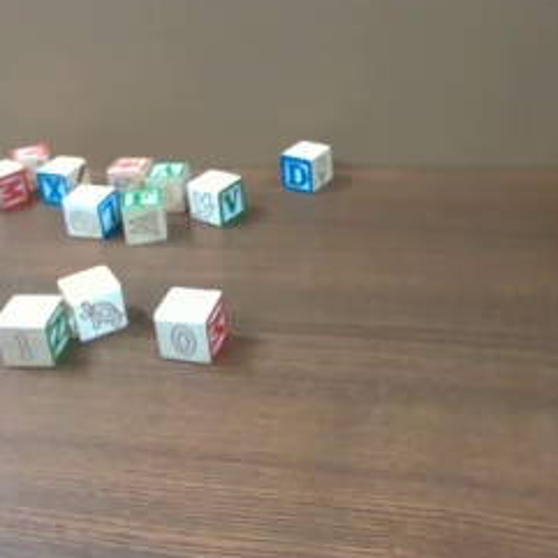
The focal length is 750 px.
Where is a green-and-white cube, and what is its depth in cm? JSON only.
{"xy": [147, 228], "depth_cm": 54.7}
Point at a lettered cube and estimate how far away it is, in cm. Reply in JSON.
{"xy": [33, 322], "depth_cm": 41.3}
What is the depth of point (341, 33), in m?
0.591
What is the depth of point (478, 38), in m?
0.574
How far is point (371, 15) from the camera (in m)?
0.581
